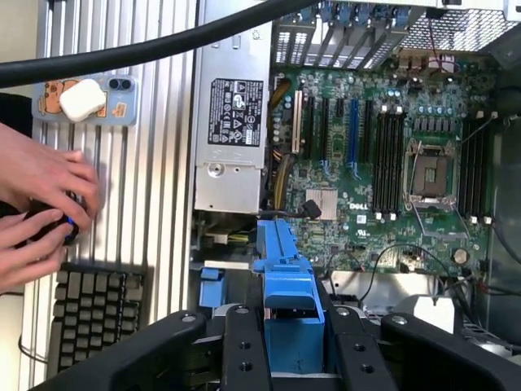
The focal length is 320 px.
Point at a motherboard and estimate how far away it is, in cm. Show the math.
Position in the image: (383, 155)
Edge pixels: (378, 270), (383, 71)
Apparent span = sqrt((383 - 378)^2 + (270 - 71)^2) = 199 px
Actual span ≈ 28.8 cm
Depth = focal length * actual span / apparent span = 320 * 28.8 / 199 = 46.3 cm
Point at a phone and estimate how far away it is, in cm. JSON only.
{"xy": [120, 104], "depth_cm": 46.7}
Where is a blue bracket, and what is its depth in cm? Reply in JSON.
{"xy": [287, 286], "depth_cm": 11.4}
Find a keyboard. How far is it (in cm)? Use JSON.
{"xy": [98, 314], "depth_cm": 44.3}
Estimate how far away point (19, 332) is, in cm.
59.0
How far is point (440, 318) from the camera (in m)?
0.38
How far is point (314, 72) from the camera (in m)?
0.46
